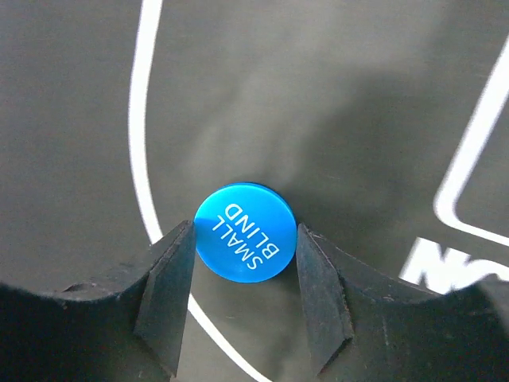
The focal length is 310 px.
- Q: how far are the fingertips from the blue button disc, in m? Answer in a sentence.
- Distance is 0.004m.
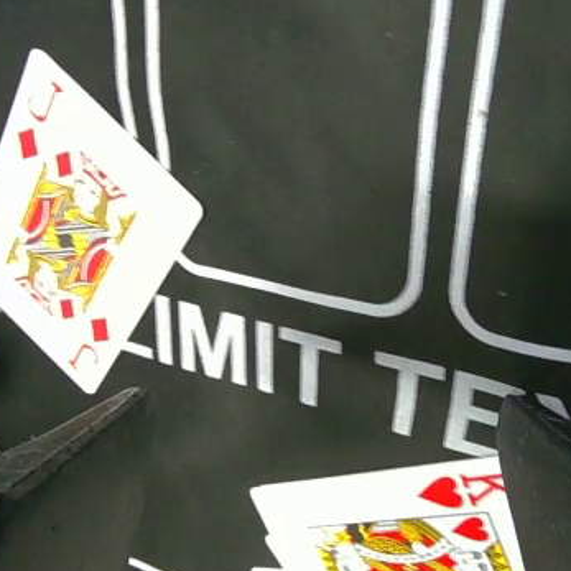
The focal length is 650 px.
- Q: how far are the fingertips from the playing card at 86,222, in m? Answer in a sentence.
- Distance is 0.091m.
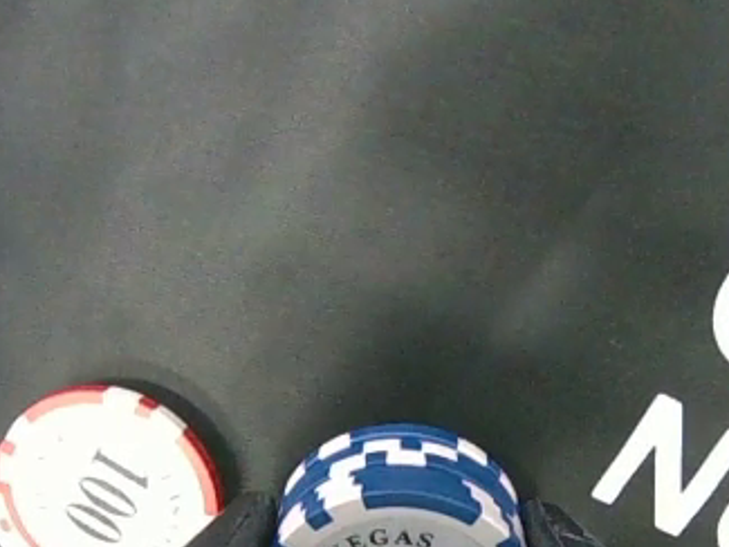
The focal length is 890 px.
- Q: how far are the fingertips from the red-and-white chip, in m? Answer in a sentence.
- Distance is 0.051m.
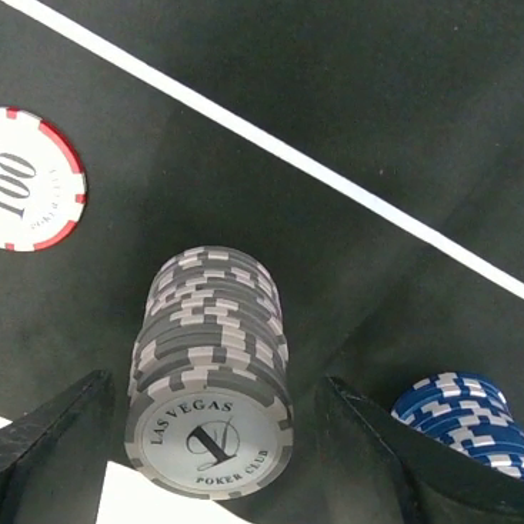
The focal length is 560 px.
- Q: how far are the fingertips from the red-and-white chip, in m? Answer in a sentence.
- Distance is 0.078m.
